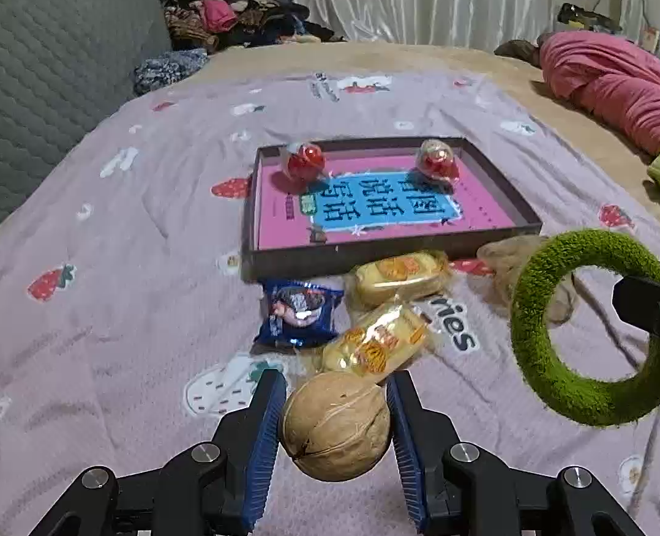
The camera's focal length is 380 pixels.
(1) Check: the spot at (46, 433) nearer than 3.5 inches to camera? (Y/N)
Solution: N.
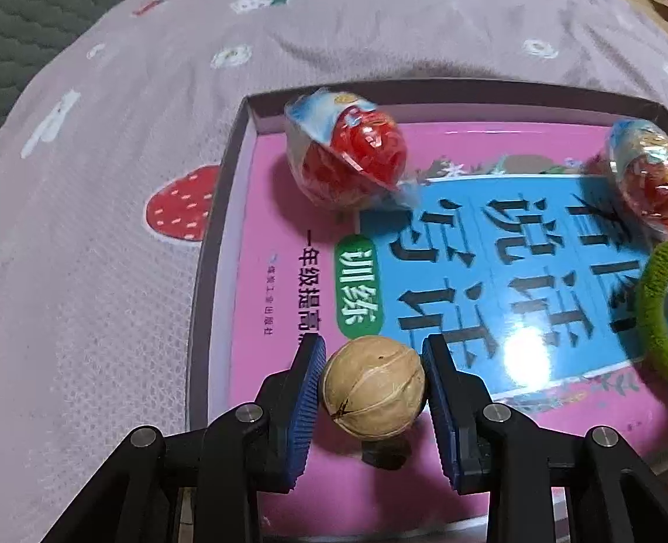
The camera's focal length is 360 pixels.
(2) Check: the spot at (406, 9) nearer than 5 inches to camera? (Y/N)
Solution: N.
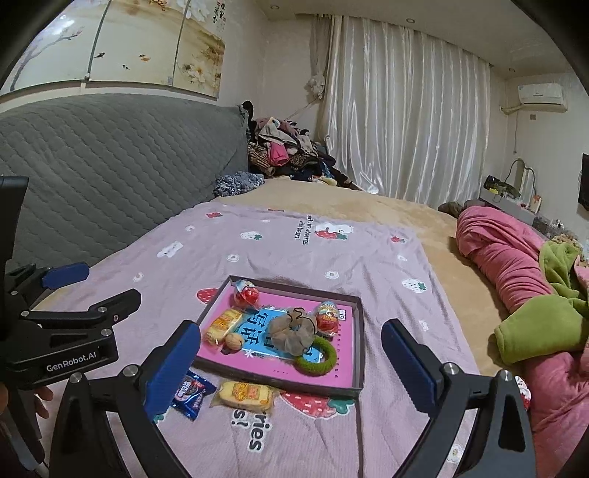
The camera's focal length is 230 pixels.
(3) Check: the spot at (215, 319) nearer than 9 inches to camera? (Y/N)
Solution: N.
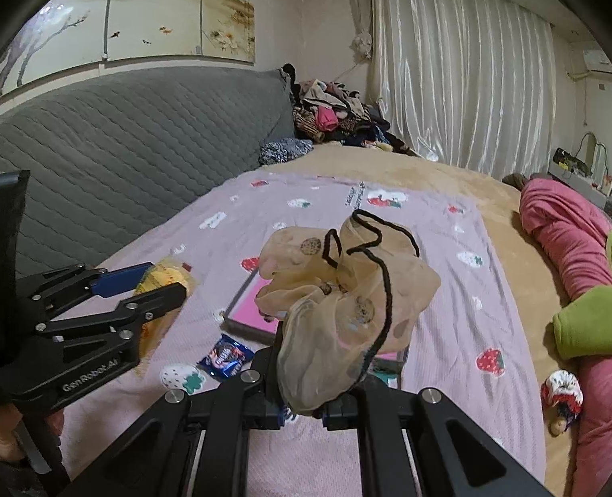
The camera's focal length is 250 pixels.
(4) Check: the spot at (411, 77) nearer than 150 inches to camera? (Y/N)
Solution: Y.
